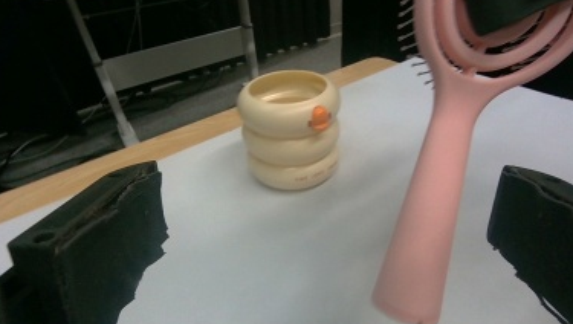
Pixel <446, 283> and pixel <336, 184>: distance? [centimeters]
14.1 cm

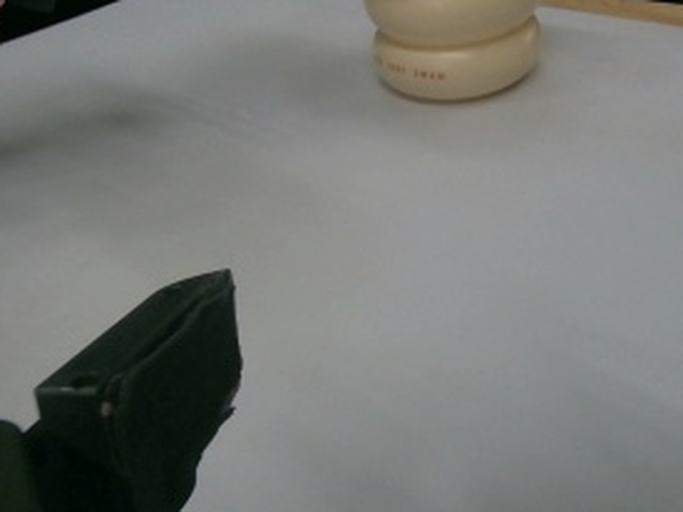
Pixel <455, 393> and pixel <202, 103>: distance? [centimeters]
27.5 cm

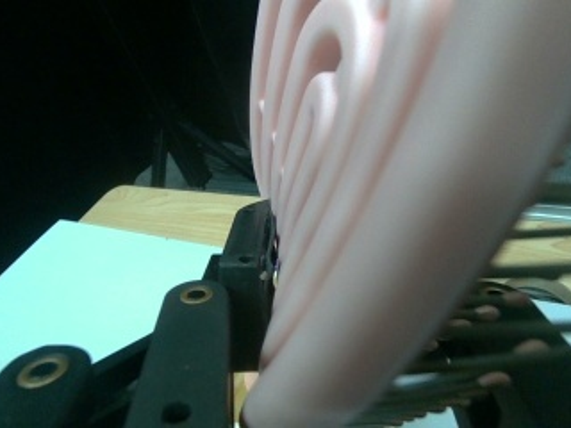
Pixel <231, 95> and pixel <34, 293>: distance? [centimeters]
103.8 cm

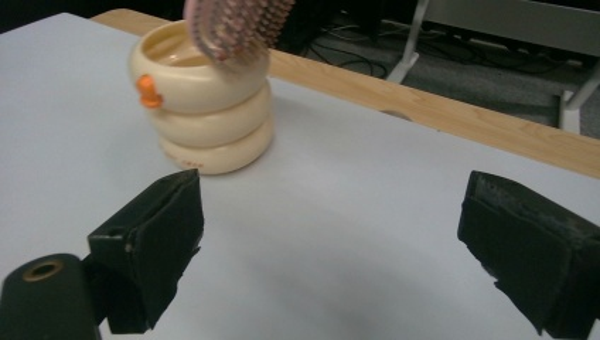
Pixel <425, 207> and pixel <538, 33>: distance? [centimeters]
145.5 cm

